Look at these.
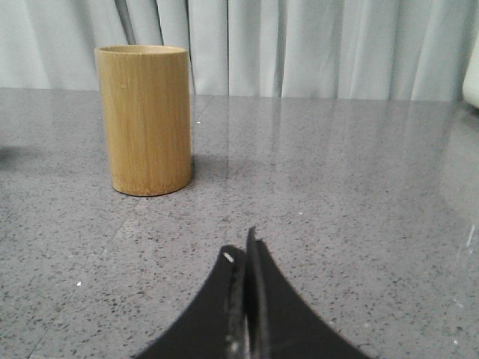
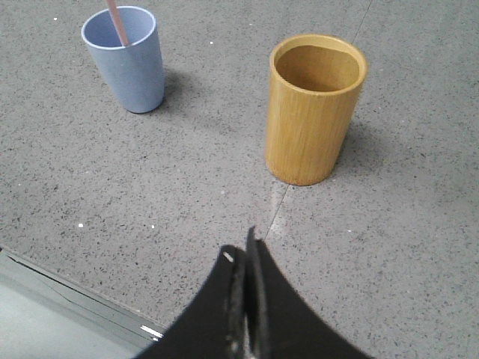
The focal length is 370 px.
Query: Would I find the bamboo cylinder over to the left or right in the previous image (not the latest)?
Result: left
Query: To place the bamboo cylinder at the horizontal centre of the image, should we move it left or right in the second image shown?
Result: left
